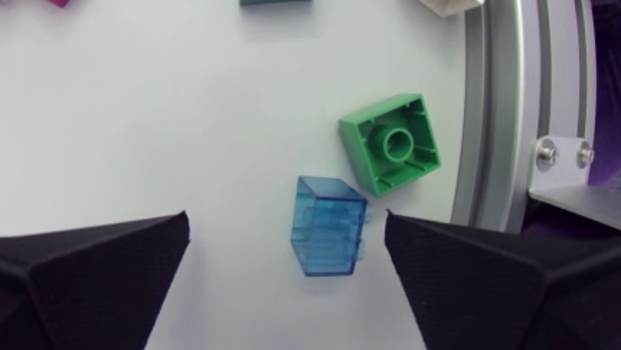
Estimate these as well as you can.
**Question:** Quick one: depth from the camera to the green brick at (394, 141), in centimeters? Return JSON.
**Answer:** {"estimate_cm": 13}

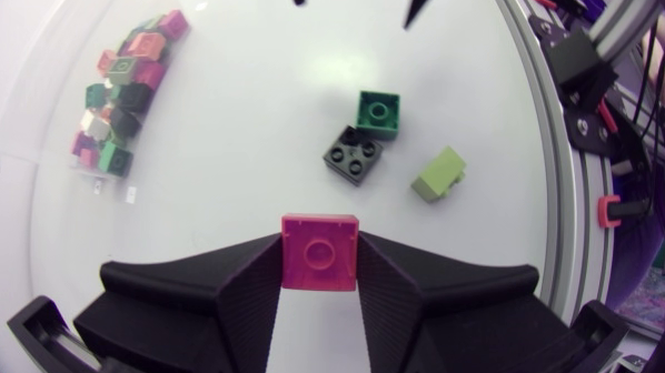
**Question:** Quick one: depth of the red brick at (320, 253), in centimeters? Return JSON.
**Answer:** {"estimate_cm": 10}

